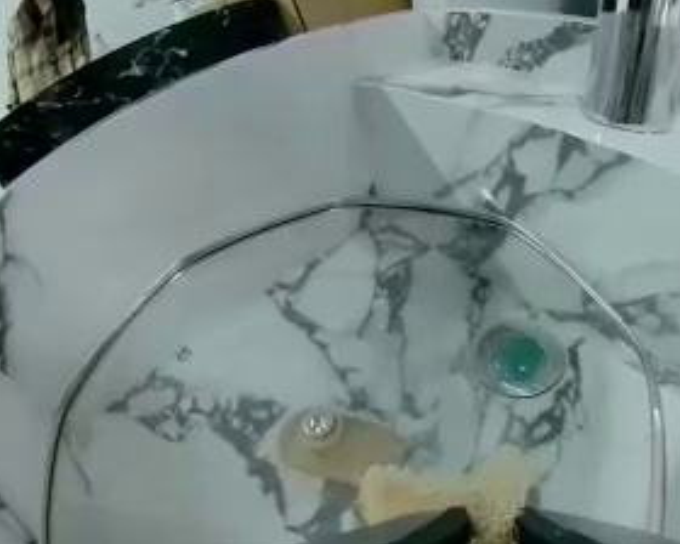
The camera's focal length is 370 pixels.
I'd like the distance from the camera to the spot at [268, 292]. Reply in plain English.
Measured from the camera, the spot at [268, 292] is 0.321 metres away.
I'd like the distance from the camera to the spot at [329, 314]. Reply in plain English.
Measured from the camera, the spot at [329, 314] is 0.281 metres away.
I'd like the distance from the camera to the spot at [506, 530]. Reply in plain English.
Measured from the camera, the spot at [506, 530] is 0.080 metres away.
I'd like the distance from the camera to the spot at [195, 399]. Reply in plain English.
Measured from the camera, the spot at [195, 399] is 0.258 metres away.
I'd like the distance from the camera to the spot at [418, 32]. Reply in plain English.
Measured from the camera, the spot at [418, 32] is 0.282 metres away.
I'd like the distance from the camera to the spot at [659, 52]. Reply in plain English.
Measured from the camera, the spot at [659, 52] is 0.110 metres away.
